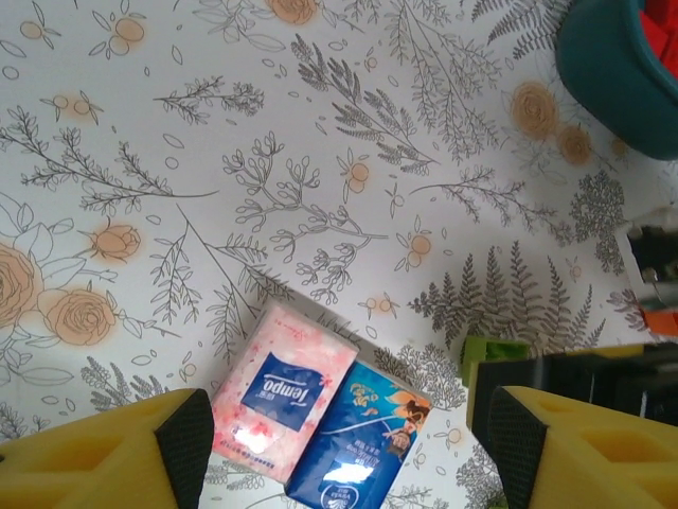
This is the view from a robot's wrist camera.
how far do the fingers have to go forward to get to the small flat blue-and-pink tissue packet
Measure in cm. Round it. Measured along the approach axis, the fingertips are short of the small flat blue-and-pink tissue packet by 8 cm.
Does the small flat blue-and-pink tissue packet appear on the left or right relative to the tool tip? For alignment with the small flat blue-and-pink tissue packet, the direction of travel is left.
